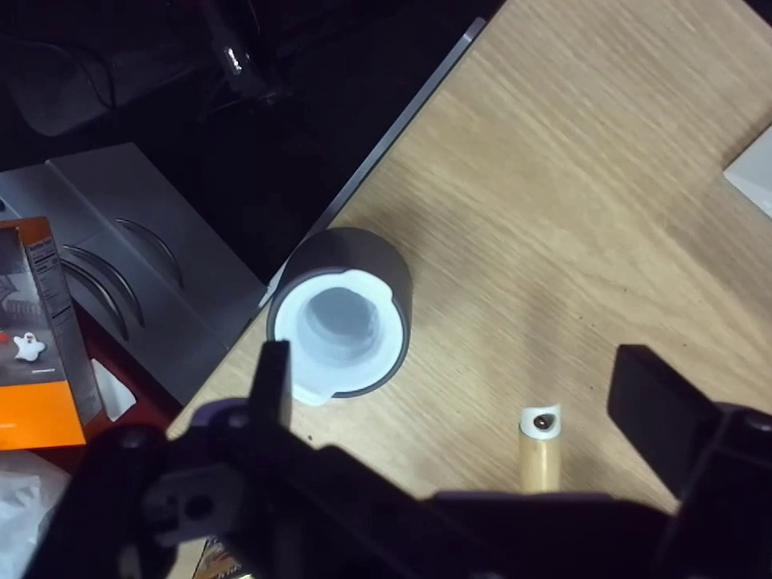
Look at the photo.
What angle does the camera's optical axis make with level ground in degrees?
About 71 deg.
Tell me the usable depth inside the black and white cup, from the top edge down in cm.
About 6.6 cm.
